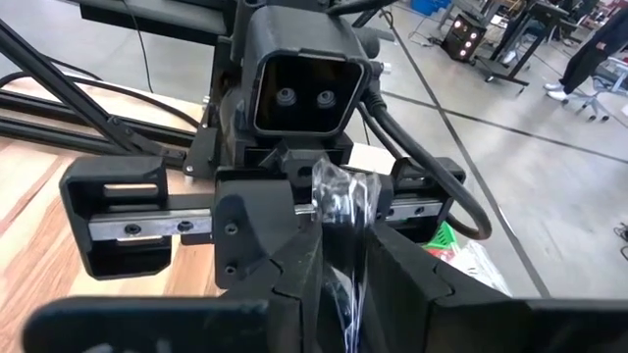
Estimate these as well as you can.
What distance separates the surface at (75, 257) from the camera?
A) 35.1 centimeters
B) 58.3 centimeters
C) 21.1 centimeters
A
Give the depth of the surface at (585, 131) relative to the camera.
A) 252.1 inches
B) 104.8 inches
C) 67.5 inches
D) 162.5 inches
D
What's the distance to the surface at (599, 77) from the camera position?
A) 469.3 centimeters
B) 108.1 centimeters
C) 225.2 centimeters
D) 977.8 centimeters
A
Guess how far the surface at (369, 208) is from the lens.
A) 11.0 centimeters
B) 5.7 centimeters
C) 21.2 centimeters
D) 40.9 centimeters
A
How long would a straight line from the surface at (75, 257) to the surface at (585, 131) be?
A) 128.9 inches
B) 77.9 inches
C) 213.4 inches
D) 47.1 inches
C
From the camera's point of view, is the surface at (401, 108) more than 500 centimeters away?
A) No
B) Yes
A
